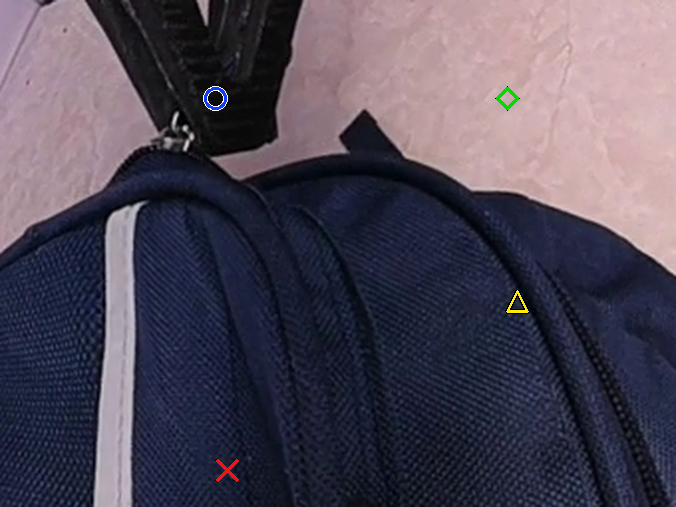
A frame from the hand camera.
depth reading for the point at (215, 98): 14.1 centimetres.
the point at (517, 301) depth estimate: 12.2 centimetres.
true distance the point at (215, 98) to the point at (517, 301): 7.3 centimetres.
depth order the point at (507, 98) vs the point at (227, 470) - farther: The point at (507, 98).
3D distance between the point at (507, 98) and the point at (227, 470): 31.7 centimetres.
